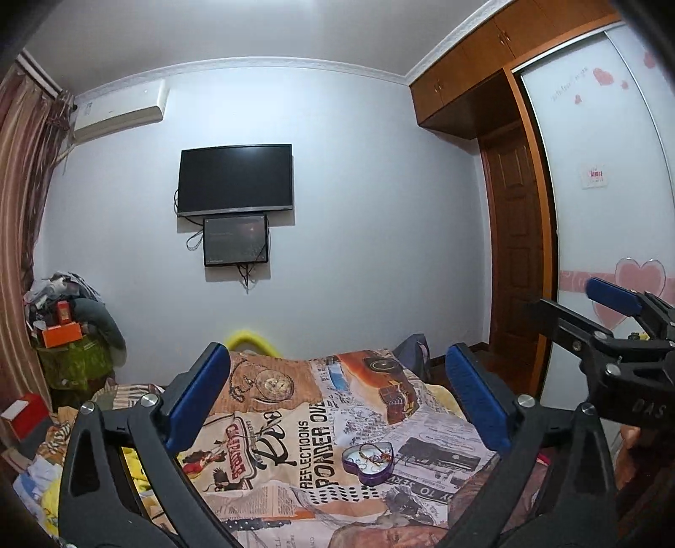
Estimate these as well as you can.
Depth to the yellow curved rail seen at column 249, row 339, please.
149.2 cm
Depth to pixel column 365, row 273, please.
174.1 cm
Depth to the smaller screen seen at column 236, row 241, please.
141.5 cm
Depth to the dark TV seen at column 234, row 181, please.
139.4 cm
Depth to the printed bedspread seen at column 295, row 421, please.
52.4 cm
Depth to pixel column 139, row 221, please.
127.5 cm
